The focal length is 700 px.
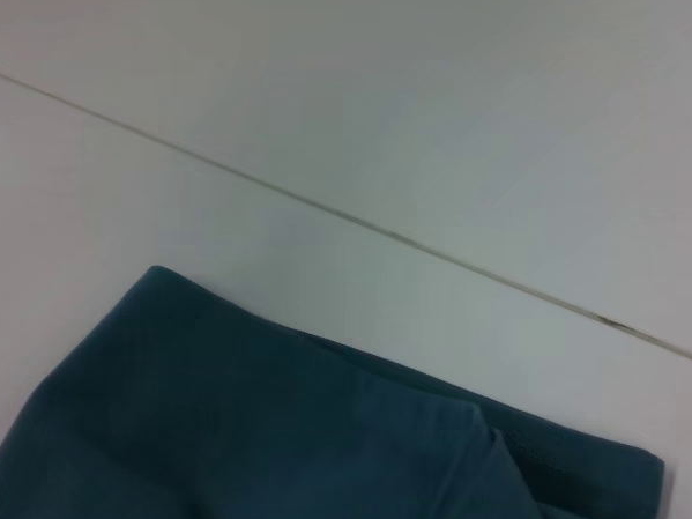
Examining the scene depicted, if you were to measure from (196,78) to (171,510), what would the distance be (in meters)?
0.284

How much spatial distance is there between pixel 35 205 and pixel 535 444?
0.287 m

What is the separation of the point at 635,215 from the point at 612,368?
0.099 meters

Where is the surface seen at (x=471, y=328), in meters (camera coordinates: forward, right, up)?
(0.332, 0.060, -0.033)

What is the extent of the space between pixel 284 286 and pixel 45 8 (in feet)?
1.021

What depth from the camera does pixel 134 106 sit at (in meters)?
0.439

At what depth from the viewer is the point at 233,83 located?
45.3cm

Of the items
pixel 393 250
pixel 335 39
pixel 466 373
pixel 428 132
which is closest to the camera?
pixel 466 373

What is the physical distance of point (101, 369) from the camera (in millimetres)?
313

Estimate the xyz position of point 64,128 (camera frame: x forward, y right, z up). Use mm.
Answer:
(427, -170, 79)

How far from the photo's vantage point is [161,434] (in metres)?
0.295

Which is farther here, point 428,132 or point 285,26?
point 285,26

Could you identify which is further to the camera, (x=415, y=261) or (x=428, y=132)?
(x=428, y=132)

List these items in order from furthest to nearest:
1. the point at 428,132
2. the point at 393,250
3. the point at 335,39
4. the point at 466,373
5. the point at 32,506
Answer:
the point at 335,39 → the point at 428,132 → the point at 393,250 → the point at 466,373 → the point at 32,506

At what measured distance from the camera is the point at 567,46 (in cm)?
47.2

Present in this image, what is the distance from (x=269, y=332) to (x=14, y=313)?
126mm

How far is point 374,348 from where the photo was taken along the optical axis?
12.83 inches

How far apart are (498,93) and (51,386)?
0.307 meters

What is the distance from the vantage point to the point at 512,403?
30.7 cm

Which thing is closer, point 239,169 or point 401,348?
point 401,348

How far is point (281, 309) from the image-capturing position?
34.1 cm

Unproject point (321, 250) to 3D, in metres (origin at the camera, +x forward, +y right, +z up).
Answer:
(0.364, -0.013, 0.005)

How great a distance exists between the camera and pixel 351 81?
1.486 ft
